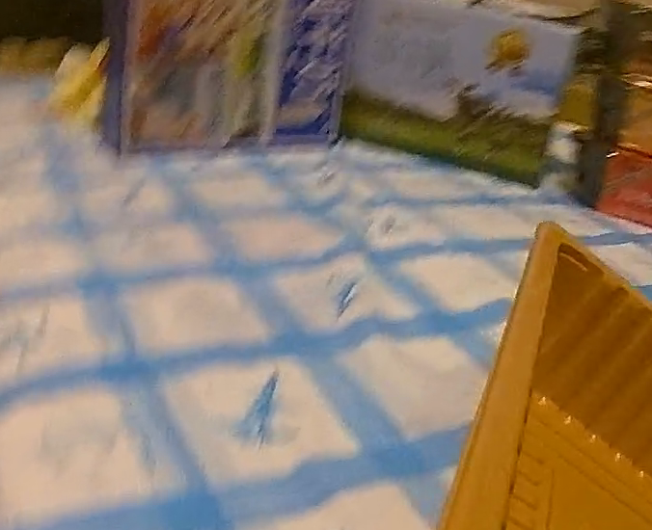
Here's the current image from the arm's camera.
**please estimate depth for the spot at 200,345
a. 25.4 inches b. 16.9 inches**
b

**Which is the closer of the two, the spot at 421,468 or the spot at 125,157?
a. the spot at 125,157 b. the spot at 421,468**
b

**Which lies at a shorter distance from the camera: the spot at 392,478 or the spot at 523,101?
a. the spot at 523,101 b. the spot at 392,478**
b

